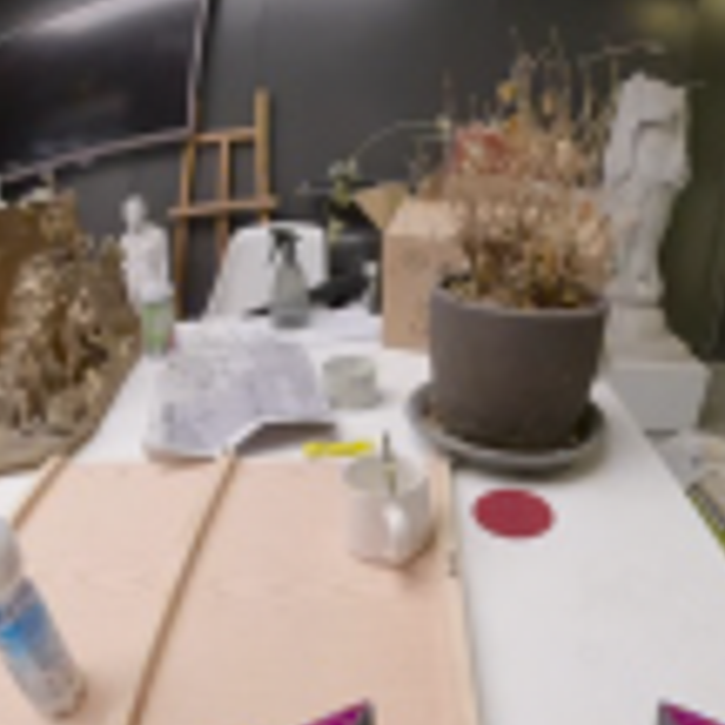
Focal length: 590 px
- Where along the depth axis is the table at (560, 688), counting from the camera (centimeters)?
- about 39 centimeters
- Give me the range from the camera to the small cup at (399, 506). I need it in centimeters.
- about 51 centimeters
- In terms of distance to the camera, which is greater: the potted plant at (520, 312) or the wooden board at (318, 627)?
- the potted plant
